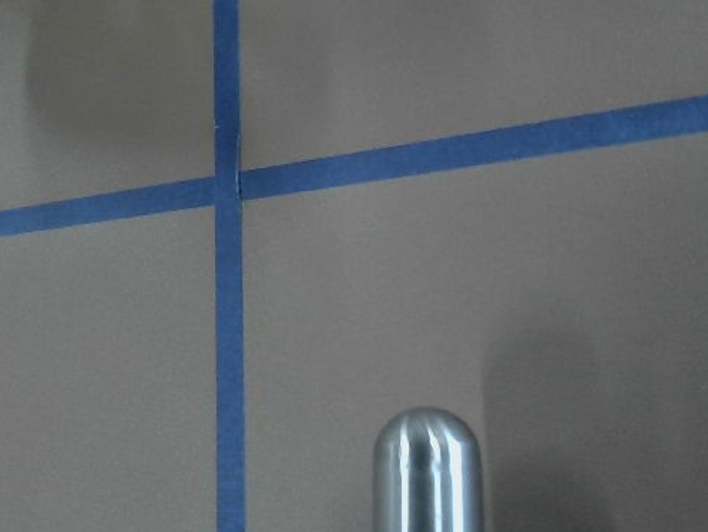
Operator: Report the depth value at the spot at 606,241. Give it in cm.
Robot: ~17.2 cm
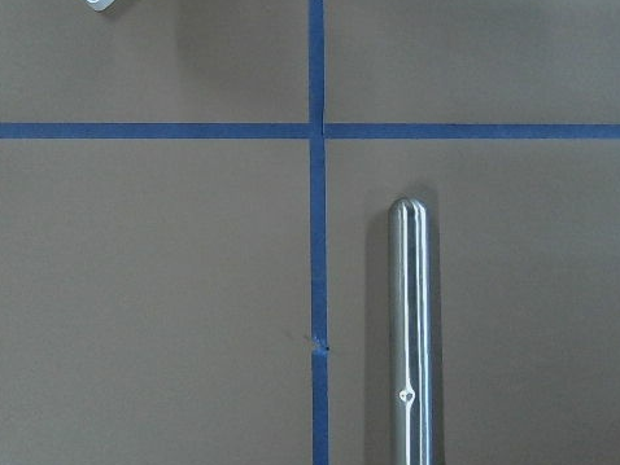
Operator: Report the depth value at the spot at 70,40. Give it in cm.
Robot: ~36.0 cm
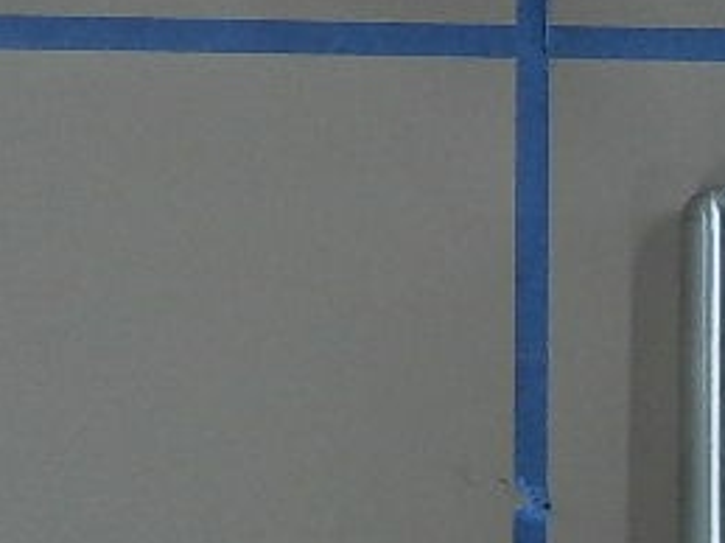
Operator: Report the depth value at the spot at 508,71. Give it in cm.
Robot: ~37.9 cm
